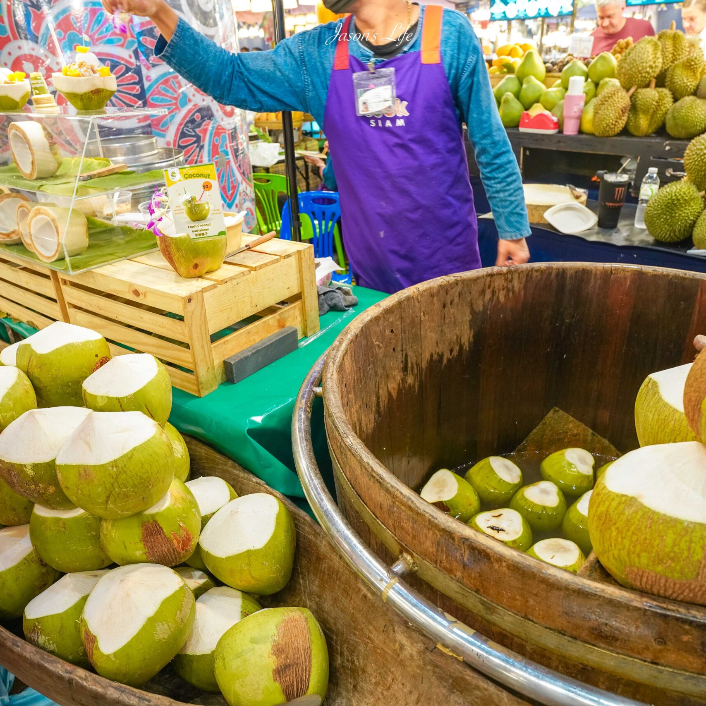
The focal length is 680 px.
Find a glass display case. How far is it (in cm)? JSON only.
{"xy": [56, 184], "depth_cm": 127.8}
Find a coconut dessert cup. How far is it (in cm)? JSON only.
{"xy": [85, 82], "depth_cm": 142.0}
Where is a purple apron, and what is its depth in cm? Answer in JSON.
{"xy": [402, 171], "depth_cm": 160.6}
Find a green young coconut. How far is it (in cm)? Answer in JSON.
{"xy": [686, 524], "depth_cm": 57.3}
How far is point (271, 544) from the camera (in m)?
0.897
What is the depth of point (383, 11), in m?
1.488
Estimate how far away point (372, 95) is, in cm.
154.5
